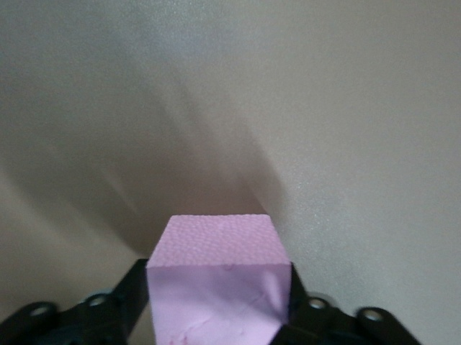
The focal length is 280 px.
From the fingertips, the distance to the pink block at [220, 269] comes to 57 mm.
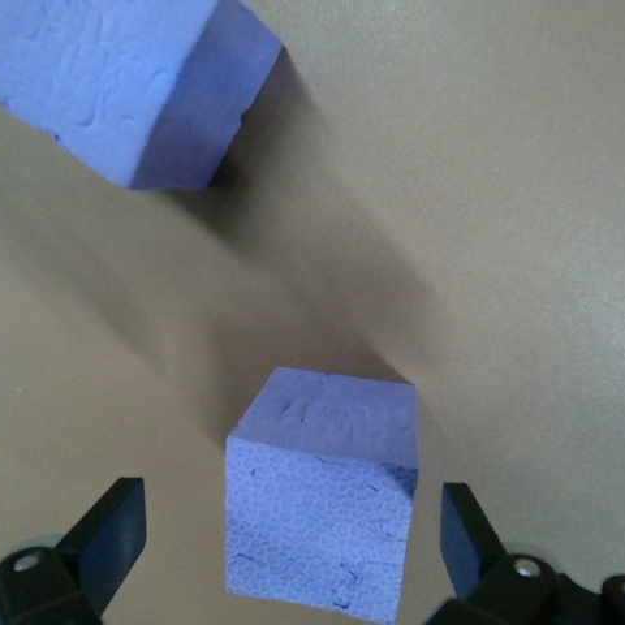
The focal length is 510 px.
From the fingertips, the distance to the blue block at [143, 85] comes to 133 mm.
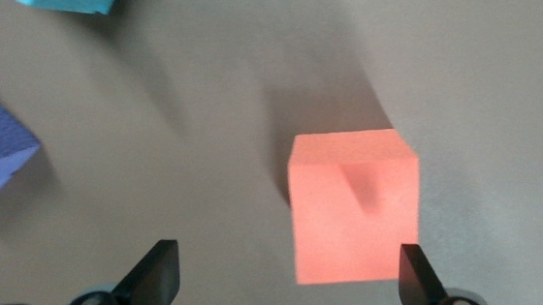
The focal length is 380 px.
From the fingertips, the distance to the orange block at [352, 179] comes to 46 mm.
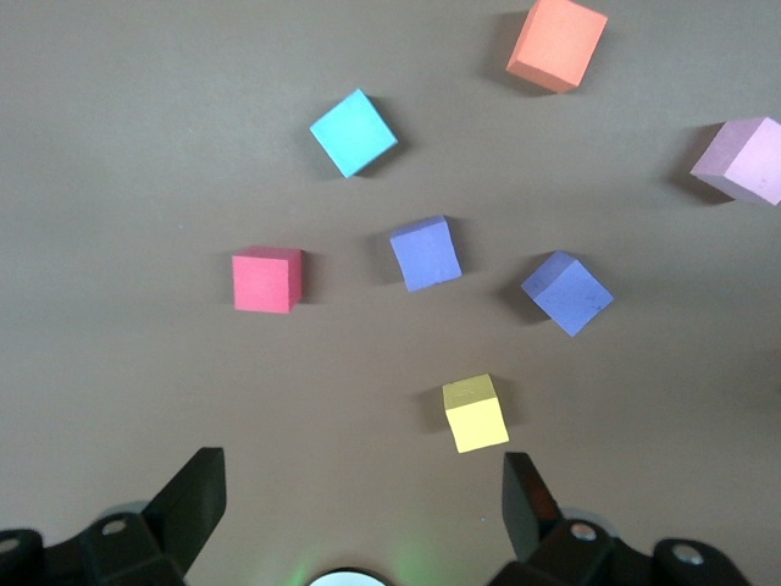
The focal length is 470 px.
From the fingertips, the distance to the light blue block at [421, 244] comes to 338 mm.
